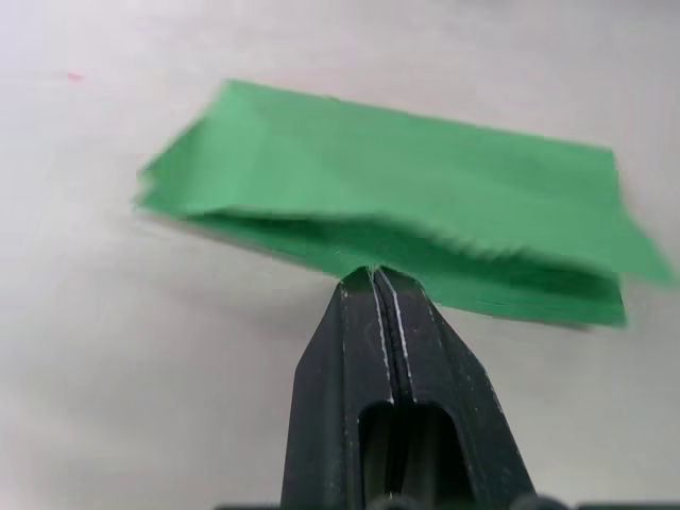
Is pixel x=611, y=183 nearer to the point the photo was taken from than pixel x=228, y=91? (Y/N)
Y
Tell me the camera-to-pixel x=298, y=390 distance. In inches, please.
2.5 in
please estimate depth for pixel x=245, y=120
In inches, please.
6.2 in
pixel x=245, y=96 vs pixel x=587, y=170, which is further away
pixel x=245, y=96
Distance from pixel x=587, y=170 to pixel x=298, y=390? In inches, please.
5.4 in
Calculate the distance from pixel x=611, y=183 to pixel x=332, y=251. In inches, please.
4.1 in
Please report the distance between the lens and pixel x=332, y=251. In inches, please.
4.9 in
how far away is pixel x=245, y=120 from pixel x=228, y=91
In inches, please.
1.1 in
